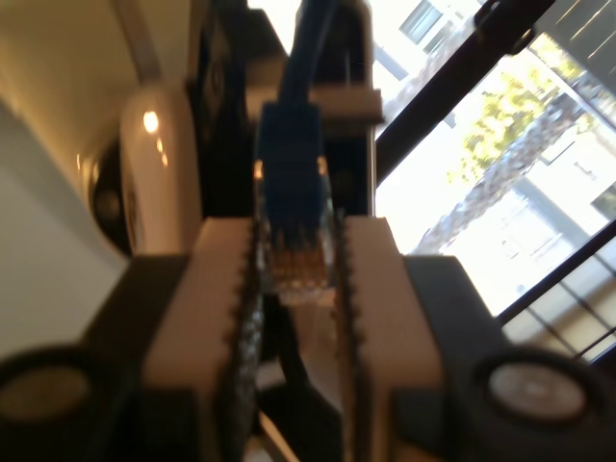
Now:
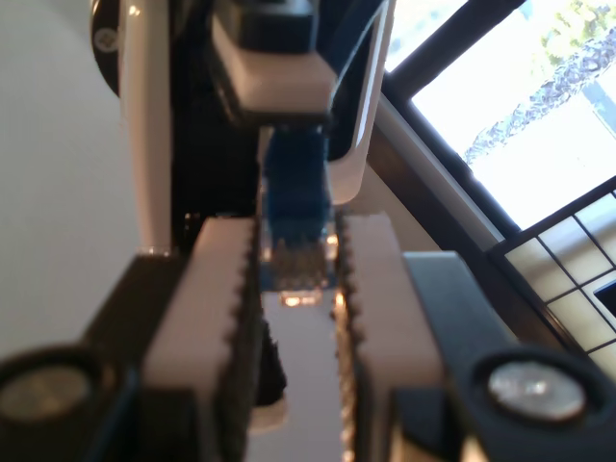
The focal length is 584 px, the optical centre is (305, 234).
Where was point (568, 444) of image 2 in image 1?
on the gripper
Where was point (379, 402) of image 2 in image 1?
on the gripper
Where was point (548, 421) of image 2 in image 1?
on the gripper
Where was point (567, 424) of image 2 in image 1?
on the gripper
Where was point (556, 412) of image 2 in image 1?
on the gripper
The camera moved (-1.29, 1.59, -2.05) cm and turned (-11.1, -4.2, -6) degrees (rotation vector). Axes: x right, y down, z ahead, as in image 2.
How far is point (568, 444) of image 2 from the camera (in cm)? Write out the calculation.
Same point in image 1: it moves with the camera, so can't triangulate
Depth ≈ 6.0 cm
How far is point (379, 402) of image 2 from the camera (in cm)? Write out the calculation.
Same point in image 1: it moves with the camera, so can't triangulate
Depth ≈ 7.3 cm
